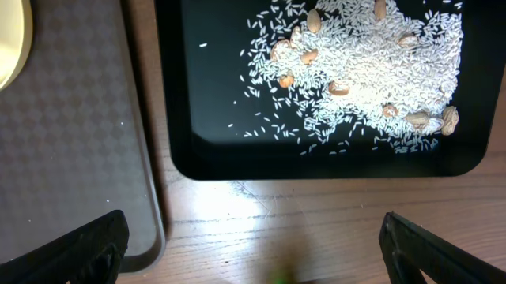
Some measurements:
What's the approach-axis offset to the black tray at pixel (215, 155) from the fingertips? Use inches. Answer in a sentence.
Only counting the approach direction, the black tray at pixel (215, 155) is forward of the fingertip plane by 6.3 inches.
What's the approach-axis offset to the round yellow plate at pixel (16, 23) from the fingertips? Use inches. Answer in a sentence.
Only counting the approach direction, the round yellow plate is forward of the fingertip plane by 6.9 inches.
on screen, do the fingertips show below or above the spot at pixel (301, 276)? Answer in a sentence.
In the frame, the fingertips are above the spot at pixel (301, 276).
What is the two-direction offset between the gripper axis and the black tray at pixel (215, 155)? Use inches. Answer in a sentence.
The sideways and vertical offset from the gripper's axis to the black tray at pixel (215, 155) is 1.5 inches to the left and 2.0 inches down.
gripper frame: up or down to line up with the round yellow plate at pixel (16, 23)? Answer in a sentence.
For pointing at the round yellow plate at pixel (16, 23), the required vertical shift in the gripper's own frame is up.
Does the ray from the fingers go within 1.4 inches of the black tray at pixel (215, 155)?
No.
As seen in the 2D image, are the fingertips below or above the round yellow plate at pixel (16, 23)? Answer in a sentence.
In the 2D image, the fingertips are below the round yellow plate at pixel (16, 23).
